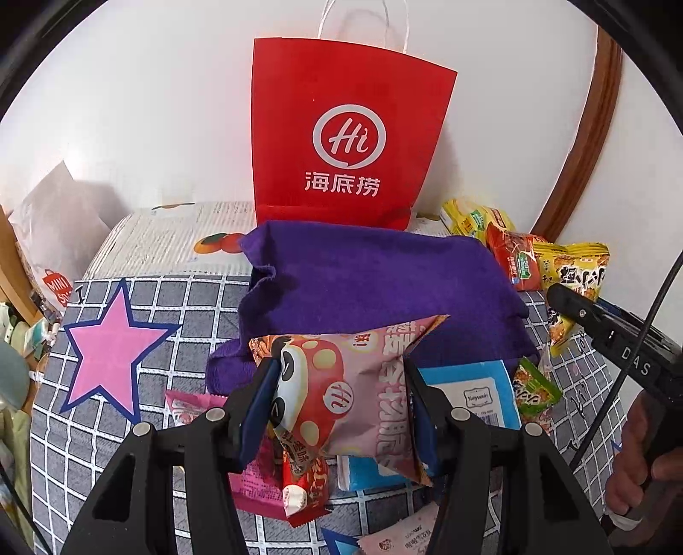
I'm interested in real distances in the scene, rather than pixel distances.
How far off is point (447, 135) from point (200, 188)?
0.441 metres

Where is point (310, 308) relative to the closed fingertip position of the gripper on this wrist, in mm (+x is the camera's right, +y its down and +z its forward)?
(-29, -22, 151)

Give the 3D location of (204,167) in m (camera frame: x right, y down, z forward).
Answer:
(-0.219, -0.213, 0.356)

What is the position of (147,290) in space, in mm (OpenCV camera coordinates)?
(-229, -8, 259)

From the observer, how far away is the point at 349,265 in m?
0.334

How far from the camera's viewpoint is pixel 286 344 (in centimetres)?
10.3

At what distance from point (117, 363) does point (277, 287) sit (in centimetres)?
20.6

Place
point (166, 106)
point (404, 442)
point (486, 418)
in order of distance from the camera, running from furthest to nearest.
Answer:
point (166, 106) → point (486, 418) → point (404, 442)

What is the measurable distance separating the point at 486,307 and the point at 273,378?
0.323 meters

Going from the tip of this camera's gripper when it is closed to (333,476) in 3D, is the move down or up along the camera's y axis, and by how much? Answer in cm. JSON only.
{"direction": "down", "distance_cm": 11.1}

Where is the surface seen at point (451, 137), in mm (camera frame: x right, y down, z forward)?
(202, -281, 371)

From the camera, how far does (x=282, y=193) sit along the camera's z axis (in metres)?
0.313

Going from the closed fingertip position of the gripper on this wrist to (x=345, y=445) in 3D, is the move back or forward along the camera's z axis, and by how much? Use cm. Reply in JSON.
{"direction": "back", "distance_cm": 4.3}

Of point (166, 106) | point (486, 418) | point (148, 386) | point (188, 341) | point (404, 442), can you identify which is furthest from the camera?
point (166, 106)

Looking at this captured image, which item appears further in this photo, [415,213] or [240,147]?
[415,213]

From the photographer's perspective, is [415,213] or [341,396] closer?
[341,396]

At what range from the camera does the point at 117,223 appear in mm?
373

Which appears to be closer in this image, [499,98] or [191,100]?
[191,100]

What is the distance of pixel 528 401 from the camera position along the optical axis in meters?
0.188

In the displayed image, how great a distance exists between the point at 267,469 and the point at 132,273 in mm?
304

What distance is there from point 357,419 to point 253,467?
98mm

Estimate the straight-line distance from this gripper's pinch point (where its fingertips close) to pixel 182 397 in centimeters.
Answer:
13.9

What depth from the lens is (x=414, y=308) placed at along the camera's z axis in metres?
0.304

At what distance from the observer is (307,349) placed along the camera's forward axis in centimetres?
9.9

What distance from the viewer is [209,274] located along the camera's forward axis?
0.972 feet

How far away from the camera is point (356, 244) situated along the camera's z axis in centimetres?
34.2

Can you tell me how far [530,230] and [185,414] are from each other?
80.6cm
